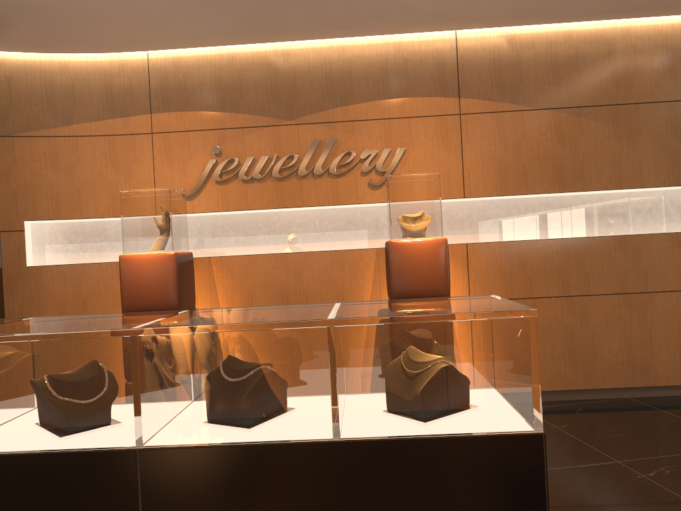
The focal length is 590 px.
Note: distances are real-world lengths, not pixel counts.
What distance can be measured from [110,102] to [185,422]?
4.31 m

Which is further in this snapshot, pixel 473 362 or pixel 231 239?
pixel 231 239

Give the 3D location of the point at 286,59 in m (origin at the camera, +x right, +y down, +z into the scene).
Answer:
(-0.49, -1.76, 5.31)

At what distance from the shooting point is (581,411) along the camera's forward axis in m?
4.91

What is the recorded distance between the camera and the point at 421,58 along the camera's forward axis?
5.26 m

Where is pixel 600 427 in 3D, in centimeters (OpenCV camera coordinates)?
(197, 130, 447)

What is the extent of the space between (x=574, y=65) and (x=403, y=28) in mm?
1563

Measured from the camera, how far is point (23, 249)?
5.21 metres

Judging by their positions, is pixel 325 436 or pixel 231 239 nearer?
pixel 325 436

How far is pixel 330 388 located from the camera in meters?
1.81

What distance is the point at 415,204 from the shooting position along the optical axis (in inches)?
177

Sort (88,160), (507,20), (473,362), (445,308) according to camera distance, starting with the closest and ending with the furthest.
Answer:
(473,362) < (445,308) < (507,20) < (88,160)

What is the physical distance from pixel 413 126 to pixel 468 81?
0.62 metres

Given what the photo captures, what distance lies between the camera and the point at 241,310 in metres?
2.27

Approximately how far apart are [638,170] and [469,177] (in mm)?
1480

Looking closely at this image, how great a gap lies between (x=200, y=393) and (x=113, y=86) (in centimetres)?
435

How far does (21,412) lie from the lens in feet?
6.08

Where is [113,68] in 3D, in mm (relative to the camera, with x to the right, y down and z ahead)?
(-2062, -1694, 5356)

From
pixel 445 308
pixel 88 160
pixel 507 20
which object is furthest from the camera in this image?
pixel 88 160

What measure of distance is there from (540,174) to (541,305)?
1.15m

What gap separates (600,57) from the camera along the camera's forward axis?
17.0ft

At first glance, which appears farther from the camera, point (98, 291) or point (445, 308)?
point (98, 291)

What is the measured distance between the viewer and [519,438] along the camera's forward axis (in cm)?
178
